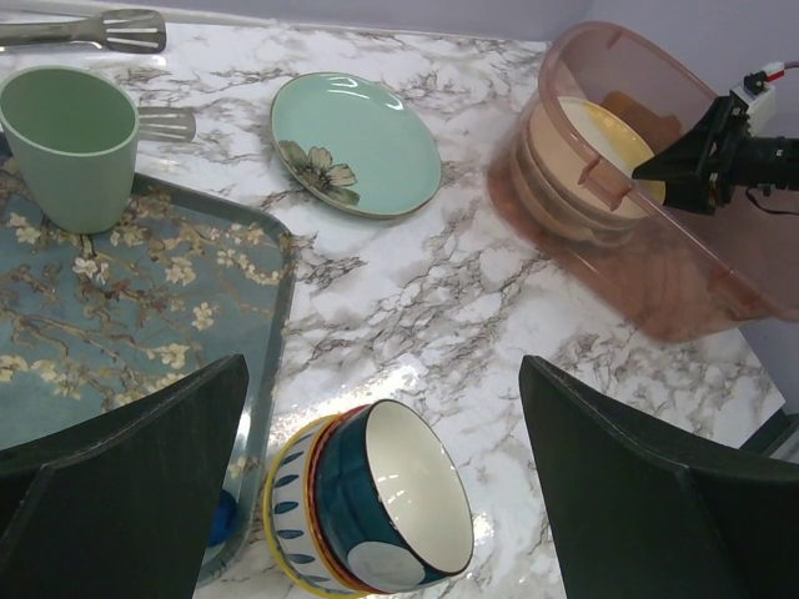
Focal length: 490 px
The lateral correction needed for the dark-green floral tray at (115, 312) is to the left.
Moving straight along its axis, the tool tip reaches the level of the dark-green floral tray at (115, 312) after 6.0 inches.
